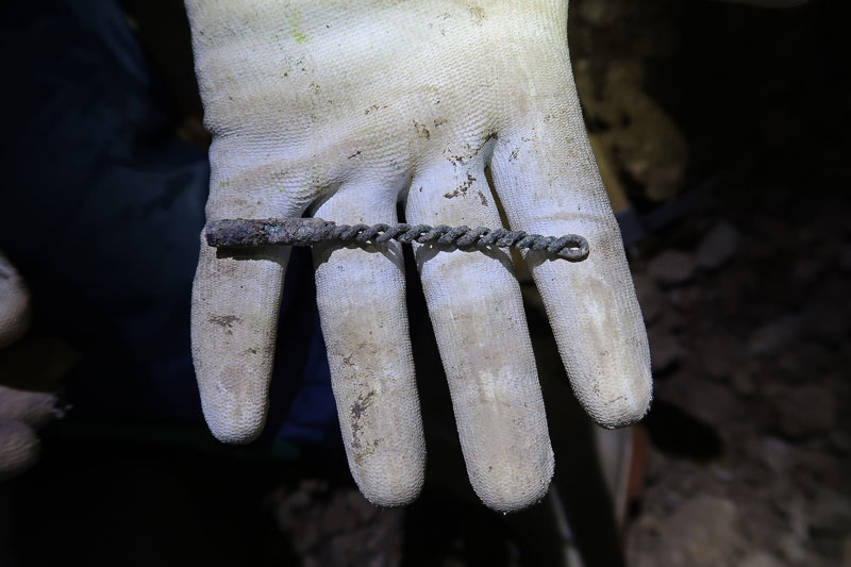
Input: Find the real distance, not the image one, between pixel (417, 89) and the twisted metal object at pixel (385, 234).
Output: 3.7 centimetres.
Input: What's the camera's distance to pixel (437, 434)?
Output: 18.1 centimetres.
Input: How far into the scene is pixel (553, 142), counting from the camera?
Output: 16.7 centimetres.
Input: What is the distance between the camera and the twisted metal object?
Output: 16.5 centimetres.
